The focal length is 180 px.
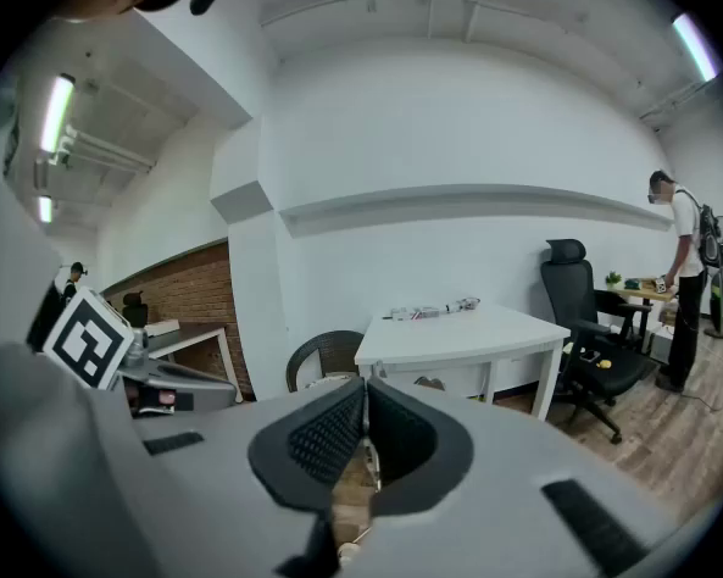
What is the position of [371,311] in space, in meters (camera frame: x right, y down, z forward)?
(0.063, 0.146, 1.175)

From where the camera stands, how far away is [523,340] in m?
0.49

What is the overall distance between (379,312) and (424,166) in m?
0.92

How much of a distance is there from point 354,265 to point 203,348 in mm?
1702

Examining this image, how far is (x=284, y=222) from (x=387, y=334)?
947 mm

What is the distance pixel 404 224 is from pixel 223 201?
45.89 inches

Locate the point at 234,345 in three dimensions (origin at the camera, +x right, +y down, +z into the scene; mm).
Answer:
(-1102, 492, 1383)

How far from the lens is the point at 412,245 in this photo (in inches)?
43.51

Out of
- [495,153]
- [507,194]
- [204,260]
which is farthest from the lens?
[204,260]

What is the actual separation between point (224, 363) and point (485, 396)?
2.10 m

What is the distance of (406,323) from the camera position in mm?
917

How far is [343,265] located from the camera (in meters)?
1.18

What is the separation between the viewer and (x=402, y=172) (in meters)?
0.92

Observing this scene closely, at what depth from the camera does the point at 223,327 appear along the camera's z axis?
53.54 inches

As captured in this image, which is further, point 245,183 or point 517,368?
point 517,368

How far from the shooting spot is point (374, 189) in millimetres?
954

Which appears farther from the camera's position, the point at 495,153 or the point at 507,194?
the point at 507,194

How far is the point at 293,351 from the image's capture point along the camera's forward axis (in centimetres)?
110.0

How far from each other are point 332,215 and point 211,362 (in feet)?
5.82

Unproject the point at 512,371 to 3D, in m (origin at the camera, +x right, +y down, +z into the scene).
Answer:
(1.098, 0.602, 1.043)

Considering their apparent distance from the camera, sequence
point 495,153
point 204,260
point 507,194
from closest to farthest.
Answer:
point 495,153 < point 507,194 < point 204,260

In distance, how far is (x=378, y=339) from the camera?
0.73 metres

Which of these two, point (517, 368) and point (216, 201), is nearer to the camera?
point (216, 201)
